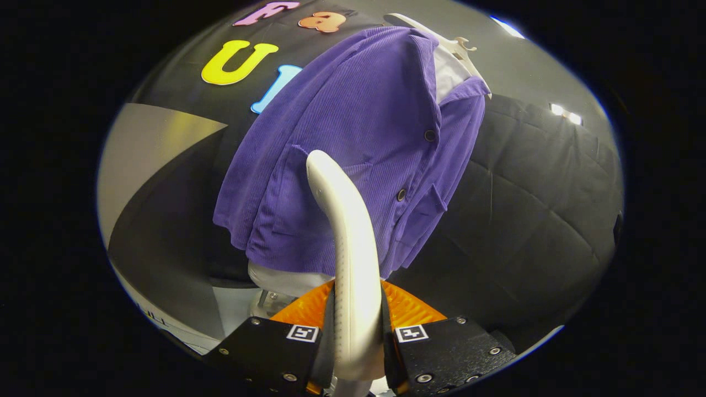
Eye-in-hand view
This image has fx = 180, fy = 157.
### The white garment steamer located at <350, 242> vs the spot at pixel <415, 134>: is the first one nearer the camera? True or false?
True

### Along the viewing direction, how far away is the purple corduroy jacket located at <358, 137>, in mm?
Around 235 mm

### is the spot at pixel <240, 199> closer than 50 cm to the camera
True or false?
True

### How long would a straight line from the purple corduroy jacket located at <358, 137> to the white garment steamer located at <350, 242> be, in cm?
Around 17.9 cm

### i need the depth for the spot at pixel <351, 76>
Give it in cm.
Around 17.7 cm

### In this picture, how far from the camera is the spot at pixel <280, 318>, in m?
Around 0.075 m

